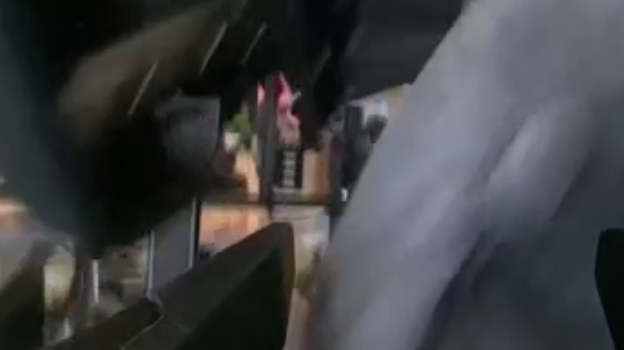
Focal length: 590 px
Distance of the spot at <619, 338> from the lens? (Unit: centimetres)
9.2 centimeters.
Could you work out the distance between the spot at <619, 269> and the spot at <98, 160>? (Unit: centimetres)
10.0 centimeters.
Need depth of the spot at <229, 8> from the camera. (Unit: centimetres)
14.0 centimeters.
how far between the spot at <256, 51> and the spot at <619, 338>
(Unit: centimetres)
10.1 centimeters.
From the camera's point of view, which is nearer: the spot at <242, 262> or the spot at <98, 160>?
The spot at <242, 262>.
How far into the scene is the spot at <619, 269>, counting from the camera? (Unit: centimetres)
9.2 centimeters.
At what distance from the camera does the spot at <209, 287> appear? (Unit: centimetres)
8.1 centimeters.
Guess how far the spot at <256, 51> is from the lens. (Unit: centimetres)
14.4 centimeters.
